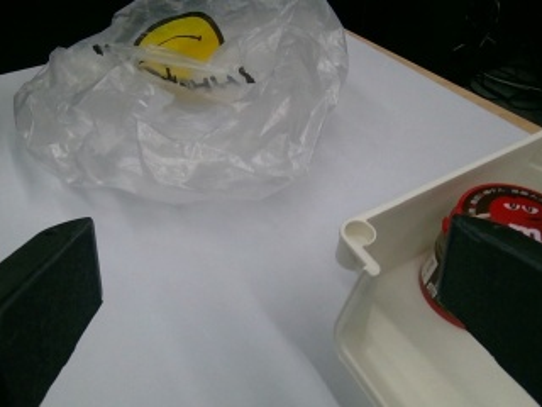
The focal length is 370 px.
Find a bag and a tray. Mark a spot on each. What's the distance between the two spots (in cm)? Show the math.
Bag: at (127, 124), depth ≈ 31.0 cm
Tray: at (417, 362), depth ≈ 22.9 cm
Offset across the image ≈ 26.3 cm
Depth offset = 31.0 - 22.9 = 8.1 cm
Distance = √(offset across the image² + depth offset²) = √(26.3² + 8.1²) = 27.5 cm
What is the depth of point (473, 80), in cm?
168.5
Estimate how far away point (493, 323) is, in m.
0.075
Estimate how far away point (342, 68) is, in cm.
35.0
